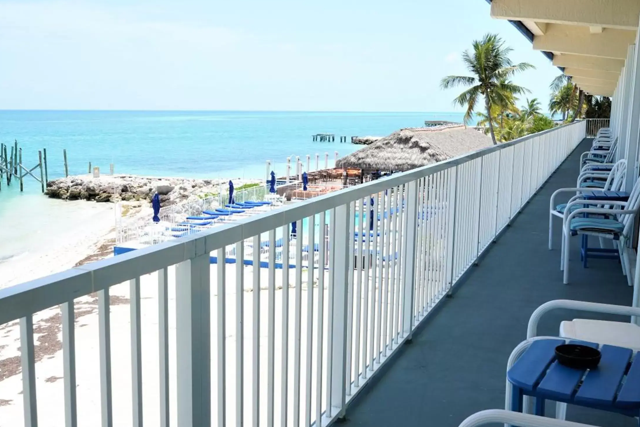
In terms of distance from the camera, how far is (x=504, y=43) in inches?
1513

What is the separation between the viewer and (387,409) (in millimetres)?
3031

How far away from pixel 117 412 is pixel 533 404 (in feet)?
18.7

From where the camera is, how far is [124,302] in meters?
13.3

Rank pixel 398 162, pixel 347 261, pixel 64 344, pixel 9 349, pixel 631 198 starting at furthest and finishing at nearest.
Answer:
pixel 398 162 > pixel 9 349 > pixel 631 198 > pixel 347 261 > pixel 64 344

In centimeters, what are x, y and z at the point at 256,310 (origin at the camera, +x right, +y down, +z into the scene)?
(-21, 32, 217)

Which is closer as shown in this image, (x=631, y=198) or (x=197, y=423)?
(x=197, y=423)

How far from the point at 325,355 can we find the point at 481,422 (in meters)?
3.56

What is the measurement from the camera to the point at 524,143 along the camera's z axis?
859 cm

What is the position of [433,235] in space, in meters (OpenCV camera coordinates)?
(0.76, 0.15, 4.48)

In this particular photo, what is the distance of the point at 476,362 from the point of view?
144 inches

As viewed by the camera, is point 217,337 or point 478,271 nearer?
point 217,337

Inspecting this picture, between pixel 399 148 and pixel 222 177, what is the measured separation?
33230 mm

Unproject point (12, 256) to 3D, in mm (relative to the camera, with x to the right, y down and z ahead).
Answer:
(-14981, 2110, 31344)

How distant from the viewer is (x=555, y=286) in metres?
5.30

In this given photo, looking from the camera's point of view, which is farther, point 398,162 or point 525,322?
point 398,162

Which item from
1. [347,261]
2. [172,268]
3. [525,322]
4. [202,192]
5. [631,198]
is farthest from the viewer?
[202,192]

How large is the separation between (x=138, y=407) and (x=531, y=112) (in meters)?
52.9

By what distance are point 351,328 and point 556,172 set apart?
12.3 metres

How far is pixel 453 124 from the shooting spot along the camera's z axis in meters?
48.9

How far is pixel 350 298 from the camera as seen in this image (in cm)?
297

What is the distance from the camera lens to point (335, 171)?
34.4m

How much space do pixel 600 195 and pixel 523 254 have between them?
2.90 ft
